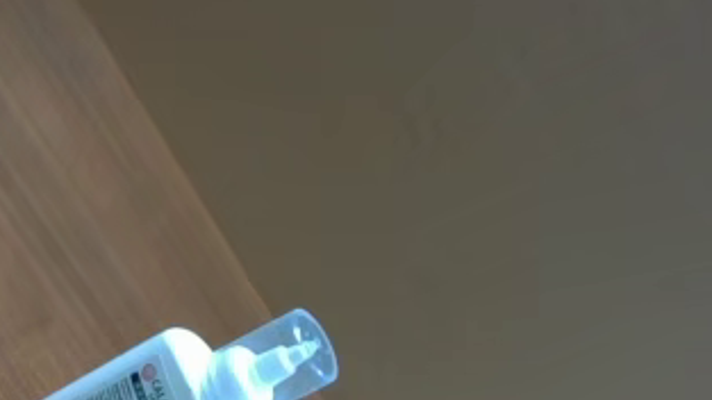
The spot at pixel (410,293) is 11 cm above the table.
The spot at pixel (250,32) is 11 cm above the table.
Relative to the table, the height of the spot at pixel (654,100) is 34 cm.
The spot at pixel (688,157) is 34 cm above the table.
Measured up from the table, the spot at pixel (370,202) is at 12 cm.
